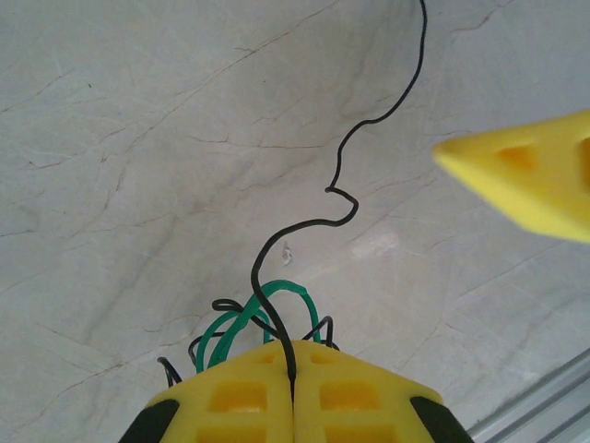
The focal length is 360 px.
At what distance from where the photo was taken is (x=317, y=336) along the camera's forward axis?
0.179 meters

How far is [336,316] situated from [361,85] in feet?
0.377

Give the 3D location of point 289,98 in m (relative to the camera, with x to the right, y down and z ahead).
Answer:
(0.000, -0.055, 0.161)

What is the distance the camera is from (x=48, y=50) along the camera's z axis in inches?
5.16

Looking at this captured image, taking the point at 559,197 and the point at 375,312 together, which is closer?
the point at 559,197

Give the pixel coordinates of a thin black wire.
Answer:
(337, 166)

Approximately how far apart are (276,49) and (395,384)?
140 millimetres

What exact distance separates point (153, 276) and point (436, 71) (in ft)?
0.552

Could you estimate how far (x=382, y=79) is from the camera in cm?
17.4

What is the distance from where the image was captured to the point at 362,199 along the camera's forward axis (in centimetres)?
18.1

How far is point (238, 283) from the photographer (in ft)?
0.553

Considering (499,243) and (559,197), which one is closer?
(559,197)

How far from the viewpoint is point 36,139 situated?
134 millimetres

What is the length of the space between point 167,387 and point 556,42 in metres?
0.275

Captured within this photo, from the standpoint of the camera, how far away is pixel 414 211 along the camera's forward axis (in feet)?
0.630

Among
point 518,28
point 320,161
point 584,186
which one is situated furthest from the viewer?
point 518,28

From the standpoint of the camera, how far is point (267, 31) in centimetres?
15.4

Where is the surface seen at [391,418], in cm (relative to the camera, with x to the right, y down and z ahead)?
(1.6, 3.1, 5.7)
